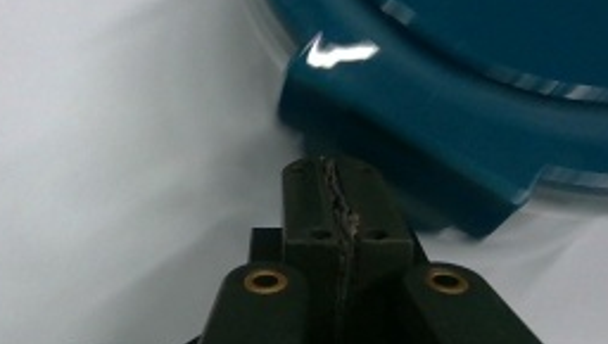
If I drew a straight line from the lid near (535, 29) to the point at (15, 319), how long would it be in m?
0.148 m
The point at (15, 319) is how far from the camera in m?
0.133 m
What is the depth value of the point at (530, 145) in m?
0.104 m
